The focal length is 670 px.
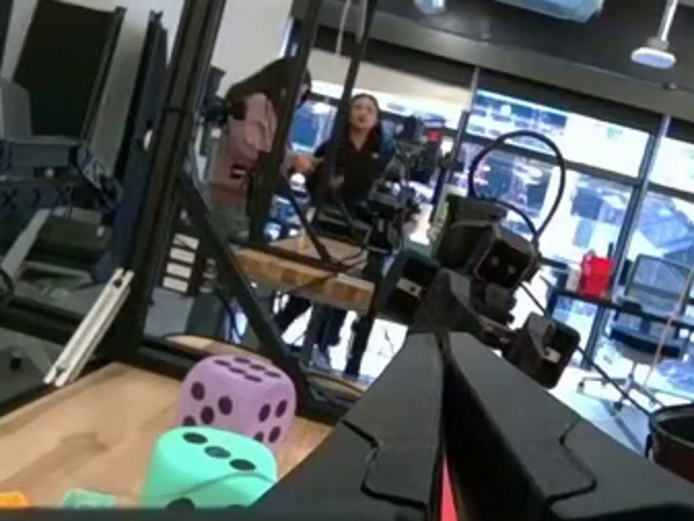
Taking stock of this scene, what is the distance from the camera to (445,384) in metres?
0.091

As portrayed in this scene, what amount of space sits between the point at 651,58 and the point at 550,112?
72.4cm

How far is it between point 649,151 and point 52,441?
4.605 metres

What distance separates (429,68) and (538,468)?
191.84 inches

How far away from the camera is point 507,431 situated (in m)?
0.072

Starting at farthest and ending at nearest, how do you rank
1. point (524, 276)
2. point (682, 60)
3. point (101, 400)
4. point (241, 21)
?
point (682, 60)
point (241, 21)
point (101, 400)
point (524, 276)

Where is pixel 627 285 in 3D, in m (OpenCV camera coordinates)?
(1.893, 0.166, 4.425)

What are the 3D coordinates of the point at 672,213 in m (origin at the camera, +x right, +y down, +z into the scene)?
(2.228, -0.325, 4.456)

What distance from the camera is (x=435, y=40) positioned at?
4.679 m

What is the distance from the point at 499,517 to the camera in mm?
75

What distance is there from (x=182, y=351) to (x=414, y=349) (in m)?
0.764

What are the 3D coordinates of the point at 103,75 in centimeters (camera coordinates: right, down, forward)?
(-125.7, -96.4, 357.2)

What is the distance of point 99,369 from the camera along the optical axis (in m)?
0.762

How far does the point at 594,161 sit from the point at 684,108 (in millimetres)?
686

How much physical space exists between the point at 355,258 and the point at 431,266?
4.697ft

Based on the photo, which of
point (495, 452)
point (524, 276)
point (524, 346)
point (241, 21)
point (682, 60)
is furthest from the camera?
point (682, 60)

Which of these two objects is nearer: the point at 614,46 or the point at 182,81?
the point at 182,81

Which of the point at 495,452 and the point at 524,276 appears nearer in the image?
the point at 495,452

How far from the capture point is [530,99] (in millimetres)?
4597

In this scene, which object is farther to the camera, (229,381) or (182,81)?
(182,81)

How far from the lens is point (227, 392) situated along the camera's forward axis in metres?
0.594

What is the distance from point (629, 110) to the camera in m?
4.469

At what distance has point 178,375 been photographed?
786mm
